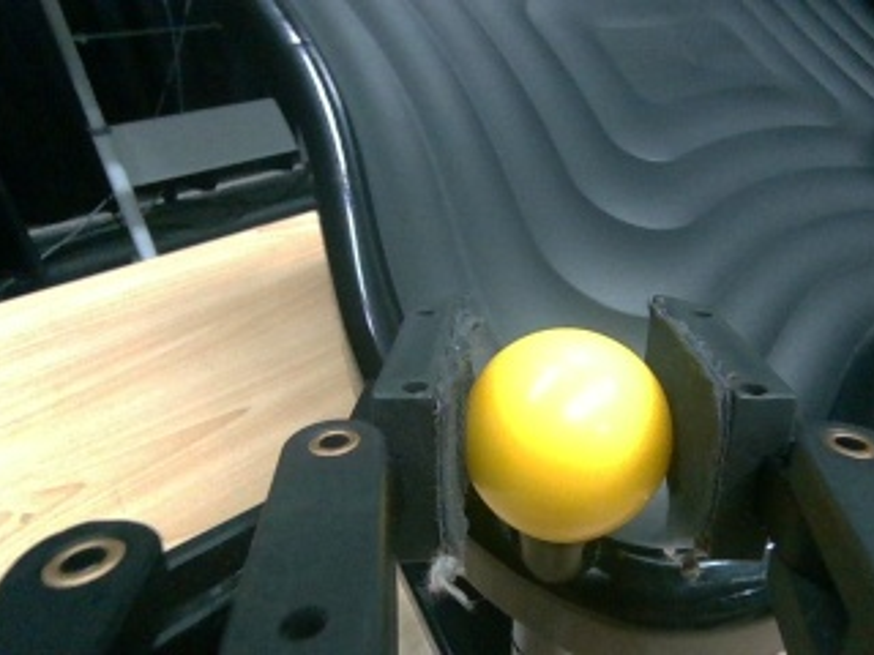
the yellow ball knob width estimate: 1.3 inches
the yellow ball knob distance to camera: 3.2 inches
